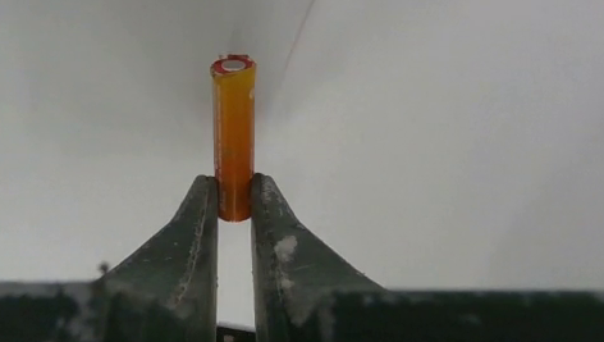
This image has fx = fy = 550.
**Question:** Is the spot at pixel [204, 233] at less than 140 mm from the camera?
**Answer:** yes

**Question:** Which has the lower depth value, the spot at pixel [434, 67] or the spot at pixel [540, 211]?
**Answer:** the spot at pixel [434, 67]

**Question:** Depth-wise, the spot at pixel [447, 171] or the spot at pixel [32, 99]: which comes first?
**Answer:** the spot at pixel [32, 99]

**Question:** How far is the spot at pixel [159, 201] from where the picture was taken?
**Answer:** ~170 mm

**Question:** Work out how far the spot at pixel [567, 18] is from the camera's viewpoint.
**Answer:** ~154 mm

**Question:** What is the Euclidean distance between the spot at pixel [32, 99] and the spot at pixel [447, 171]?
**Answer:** ~125 mm

